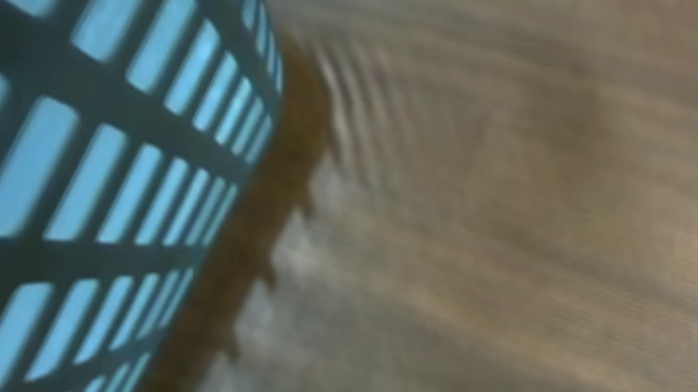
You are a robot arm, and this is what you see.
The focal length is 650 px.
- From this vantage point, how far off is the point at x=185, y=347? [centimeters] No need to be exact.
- Depth: 31 cm.
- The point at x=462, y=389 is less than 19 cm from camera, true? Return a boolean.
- false
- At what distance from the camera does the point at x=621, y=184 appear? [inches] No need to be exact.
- It's roughly 11 in from the lens.
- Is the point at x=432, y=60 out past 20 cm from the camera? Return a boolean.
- true
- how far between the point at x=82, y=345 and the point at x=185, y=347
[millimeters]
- Roughly 98 mm in a straight line.
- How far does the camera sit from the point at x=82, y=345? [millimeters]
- Estimated at 215 mm.
